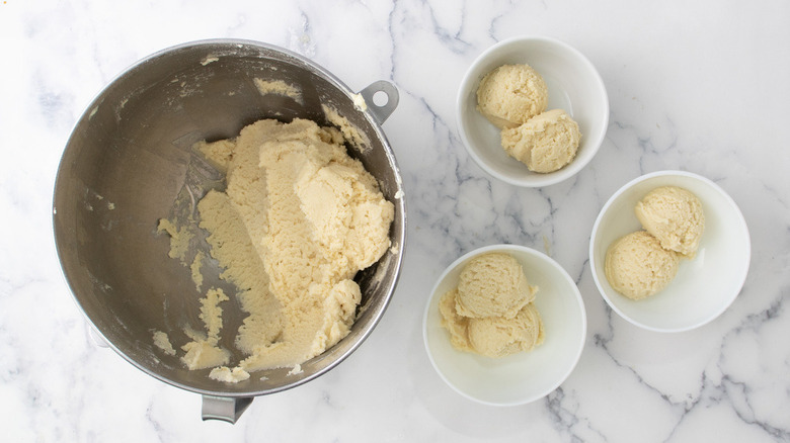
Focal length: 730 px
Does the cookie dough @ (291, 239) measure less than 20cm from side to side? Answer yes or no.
yes

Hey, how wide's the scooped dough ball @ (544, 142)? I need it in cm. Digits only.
5.5

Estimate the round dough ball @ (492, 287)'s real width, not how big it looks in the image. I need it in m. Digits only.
0.050

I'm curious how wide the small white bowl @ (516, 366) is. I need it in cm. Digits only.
11.6

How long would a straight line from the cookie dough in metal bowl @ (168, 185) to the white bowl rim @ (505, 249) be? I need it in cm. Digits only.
24.5

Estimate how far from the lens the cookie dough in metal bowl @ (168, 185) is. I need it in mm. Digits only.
522

